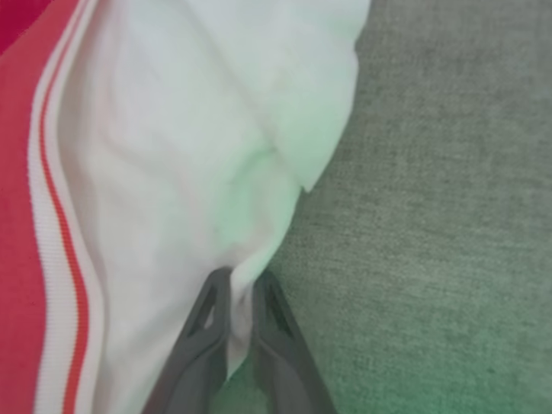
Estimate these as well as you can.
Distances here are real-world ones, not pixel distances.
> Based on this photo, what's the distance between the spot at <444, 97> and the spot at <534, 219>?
33 mm
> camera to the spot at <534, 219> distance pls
87 mm
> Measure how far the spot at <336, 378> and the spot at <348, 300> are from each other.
18 mm
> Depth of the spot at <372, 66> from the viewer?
96 mm
